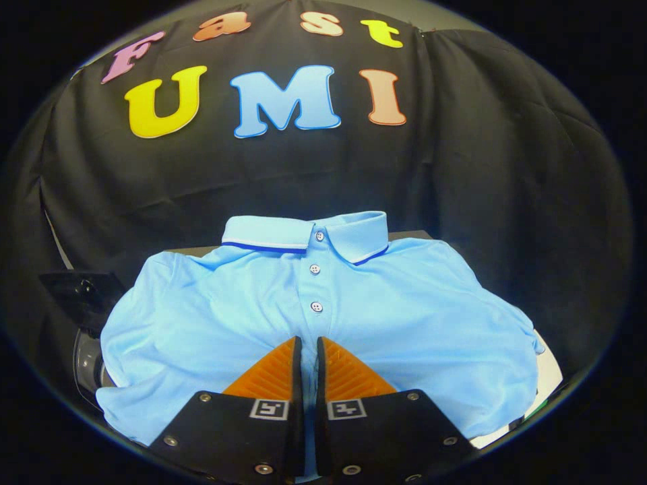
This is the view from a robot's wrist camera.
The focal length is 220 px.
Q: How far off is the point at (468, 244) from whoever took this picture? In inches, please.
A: The point at (468, 244) sits about 28.7 in away.
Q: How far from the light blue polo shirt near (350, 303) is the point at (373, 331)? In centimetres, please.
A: Just about 3.3 cm.
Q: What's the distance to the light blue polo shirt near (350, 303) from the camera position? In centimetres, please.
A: Its depth is about 16.4 cm.
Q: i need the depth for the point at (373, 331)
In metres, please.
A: It's roughly 0.141 m from the lens.
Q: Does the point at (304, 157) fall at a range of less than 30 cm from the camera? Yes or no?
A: no
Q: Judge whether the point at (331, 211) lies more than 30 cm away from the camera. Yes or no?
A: yes
